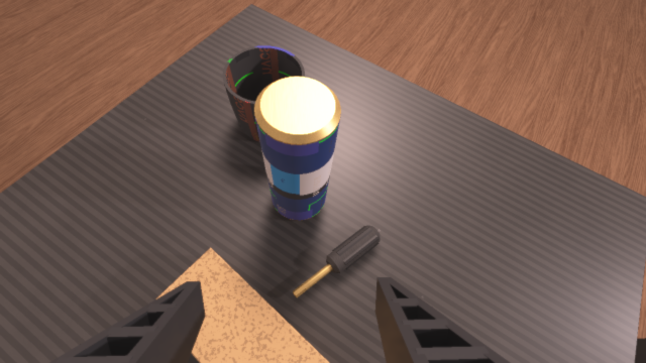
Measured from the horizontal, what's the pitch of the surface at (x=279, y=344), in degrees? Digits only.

0

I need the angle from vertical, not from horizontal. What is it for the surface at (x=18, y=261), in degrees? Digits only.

90

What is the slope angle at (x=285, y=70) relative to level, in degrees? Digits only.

88

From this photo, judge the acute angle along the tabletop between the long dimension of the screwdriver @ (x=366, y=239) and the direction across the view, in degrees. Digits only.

38

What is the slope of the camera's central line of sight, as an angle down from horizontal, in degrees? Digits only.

62

